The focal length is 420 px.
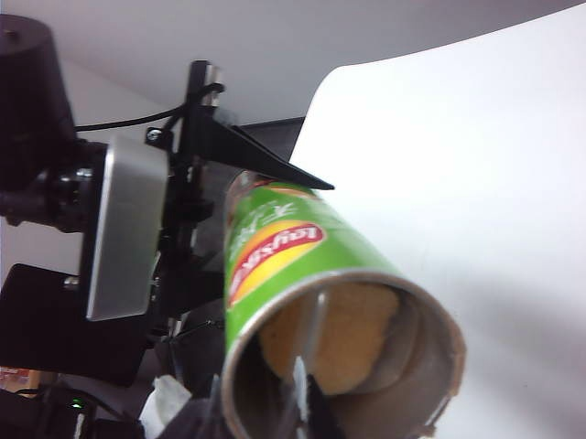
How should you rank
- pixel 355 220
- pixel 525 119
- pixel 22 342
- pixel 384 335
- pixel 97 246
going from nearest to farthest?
pixel 384 335 → pixel 97 246 → pixel 525 119 → pixel 355 220 → pixel 22 342

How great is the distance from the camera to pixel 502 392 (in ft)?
0.924

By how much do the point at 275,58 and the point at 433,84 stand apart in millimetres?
1140

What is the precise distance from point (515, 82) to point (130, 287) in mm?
353

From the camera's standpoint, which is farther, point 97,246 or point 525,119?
point 525,119

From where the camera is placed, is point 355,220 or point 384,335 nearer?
point 384,335

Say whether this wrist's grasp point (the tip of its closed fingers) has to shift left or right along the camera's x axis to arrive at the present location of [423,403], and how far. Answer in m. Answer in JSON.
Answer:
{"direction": "right", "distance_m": 0.048}

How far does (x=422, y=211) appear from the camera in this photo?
40.0 centimetres

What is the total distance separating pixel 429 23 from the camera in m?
1.008

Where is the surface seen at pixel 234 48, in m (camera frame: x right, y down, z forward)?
(-0.229, -0.613, 1.512)

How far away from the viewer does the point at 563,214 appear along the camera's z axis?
11.45 inches

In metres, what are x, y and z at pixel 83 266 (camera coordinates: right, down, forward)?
(-0.086, 0.019, 0.168)

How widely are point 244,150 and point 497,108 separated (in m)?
0.258

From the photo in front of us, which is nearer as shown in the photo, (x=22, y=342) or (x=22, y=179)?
(x=22, y=179)

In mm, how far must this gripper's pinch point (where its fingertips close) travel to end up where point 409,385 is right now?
63

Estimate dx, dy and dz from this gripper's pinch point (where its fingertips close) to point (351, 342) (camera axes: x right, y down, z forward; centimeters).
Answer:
(2.6, 0.4, 4.3)

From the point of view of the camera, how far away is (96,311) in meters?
0.170

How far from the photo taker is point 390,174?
1.505ft

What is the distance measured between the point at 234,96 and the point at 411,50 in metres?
1.024

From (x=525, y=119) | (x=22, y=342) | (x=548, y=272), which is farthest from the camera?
(x=22, y=342)

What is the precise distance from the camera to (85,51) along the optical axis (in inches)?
82.59

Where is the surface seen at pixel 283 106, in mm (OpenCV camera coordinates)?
(-67, -505, 1881)

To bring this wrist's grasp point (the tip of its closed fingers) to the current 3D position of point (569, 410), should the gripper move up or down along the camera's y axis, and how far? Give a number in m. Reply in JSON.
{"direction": "down", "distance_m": 0.077}

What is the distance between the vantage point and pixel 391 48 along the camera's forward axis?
1.179m

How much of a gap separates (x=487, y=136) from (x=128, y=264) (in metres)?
0.322

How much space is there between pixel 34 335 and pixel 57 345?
0.076 metres

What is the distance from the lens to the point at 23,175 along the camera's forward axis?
23.5 centimetres
